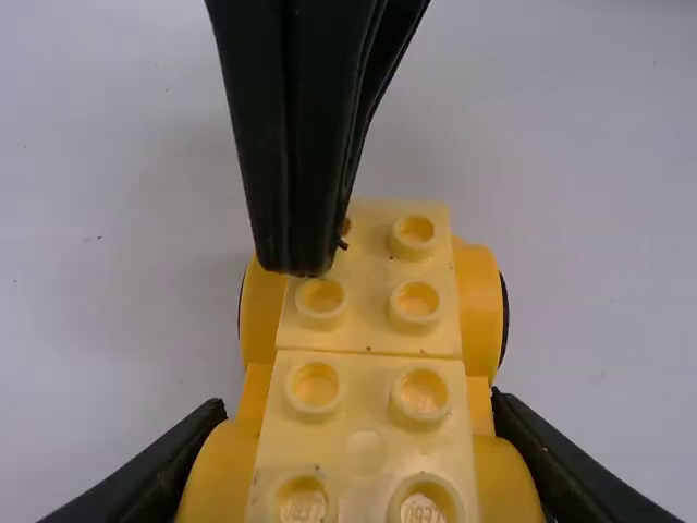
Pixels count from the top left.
The move that takes the tool tip to the studs at (414, 304), in its own frame, is 10 millimetres to the right, 32 millimetres up and 4 millimetres back.
